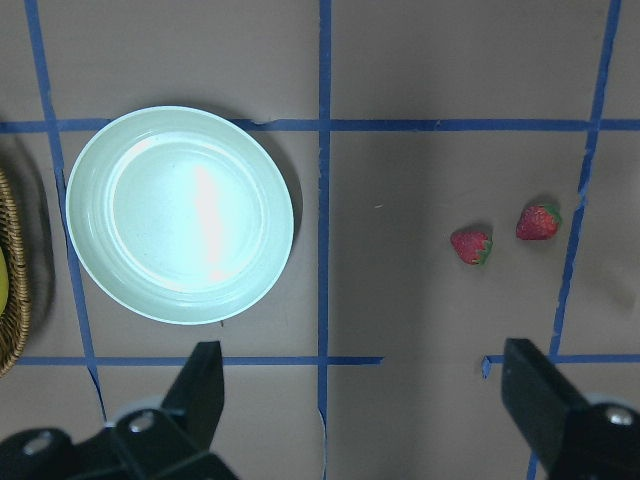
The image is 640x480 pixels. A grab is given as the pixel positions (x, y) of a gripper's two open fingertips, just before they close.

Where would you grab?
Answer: [[448, 261], [491, 225]]

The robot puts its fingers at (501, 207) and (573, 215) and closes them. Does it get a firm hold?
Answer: Yes

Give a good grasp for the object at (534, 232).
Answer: [[513, 248], [554, 194]]

